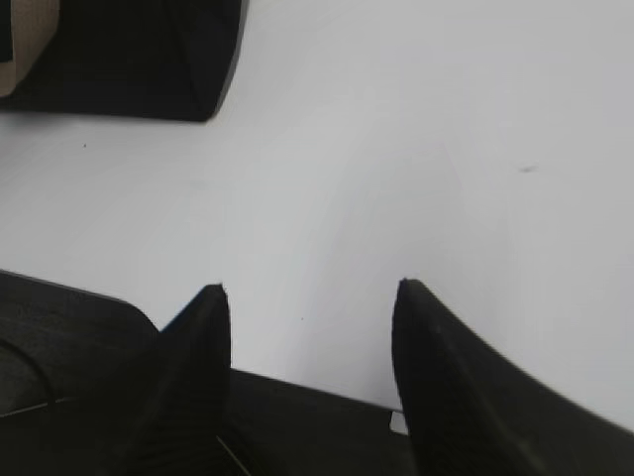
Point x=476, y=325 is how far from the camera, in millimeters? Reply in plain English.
Point x=476, y=325 appears at a camera distance of 314 mm.
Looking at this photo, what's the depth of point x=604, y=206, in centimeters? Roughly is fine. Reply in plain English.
Point x=604, y=206 has a depth from the camera of 34 cm.
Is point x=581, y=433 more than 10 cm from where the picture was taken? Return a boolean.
False
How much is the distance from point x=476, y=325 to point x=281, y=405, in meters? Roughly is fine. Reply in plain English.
Point x=281, y=405 lies at a distance from point x=476, y=325 of about 0.13 m.
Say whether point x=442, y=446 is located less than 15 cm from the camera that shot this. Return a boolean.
True
